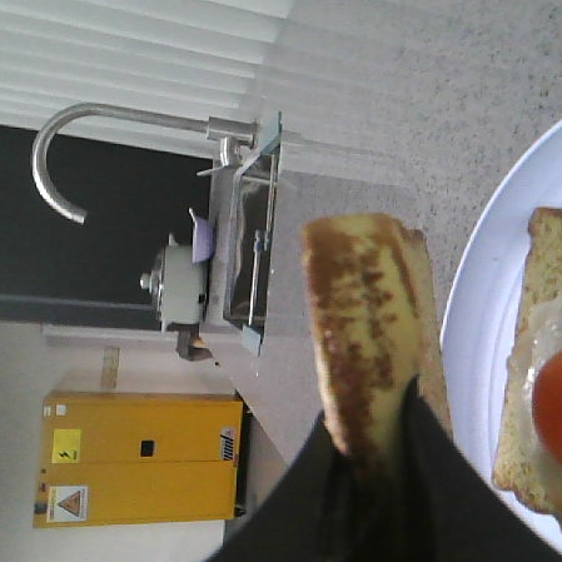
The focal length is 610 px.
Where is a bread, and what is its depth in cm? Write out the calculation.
Position in the image: (367, 264)
Edge pixels: (360, 214), (392, 464)
Apparent span = √((392 − 360)² + (464 − 214)²) = 252 px
True span ≈ 4.5 cm
Distance from the camera = focal length × true span ÷ apparent span = 610 × 4.5 ÷ 252 = 10.9 cm
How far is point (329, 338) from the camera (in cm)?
10.4
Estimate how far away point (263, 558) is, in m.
0.068
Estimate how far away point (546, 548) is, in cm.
6.9
